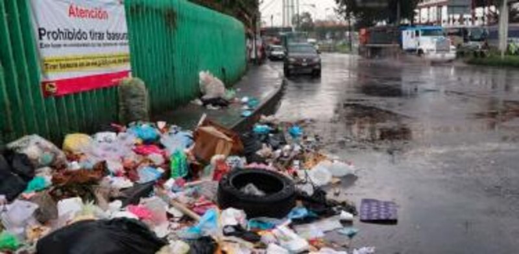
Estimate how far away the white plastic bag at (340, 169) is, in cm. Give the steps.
Opposite edges: (329, 166), (354, 173)
Actual size ≈ 34.2 cm
Apparent size = √((354 − 329)² + (173 − 166)²) = 26 px
Focal length ≈ 640 px
Distance from the camera = focal length × actual size ÷ apparent size = 640 × 34.2 ÷ 26 = 841.8 cm
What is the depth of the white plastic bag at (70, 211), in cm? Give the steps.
Opposite edges: (65, 198), (65, 224)
Actual size ≈ 23.0 cm
Apparent size = 224 − 198 = 26 px
Distance from the camera = focal length × actual size ÷ apparent size = 640 × 23.0 ÷ 26 = 566.2 cm
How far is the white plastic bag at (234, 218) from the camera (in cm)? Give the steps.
Opposite edges: (219, 217), (246, 217)
Actual size ≈ 24.8 cm
Apparent size = 246 − 219 = 27 px
Distance from the camera = focal length × actual size ÷ apparent size = 640 × 24.8 ÷ 27 = 587.9 cm
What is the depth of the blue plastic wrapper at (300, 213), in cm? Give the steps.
Opposite edges: (286, 216), (316, 214)
Actual size ≈ 29.7 cm
Apparent size = √((316 − 286)² + (216 − 214)²) = 30 px
Distance from the camera = focal length × actual size ÷ apparent size = 640 × 29.7 ÷ 30 = 633.6 cm
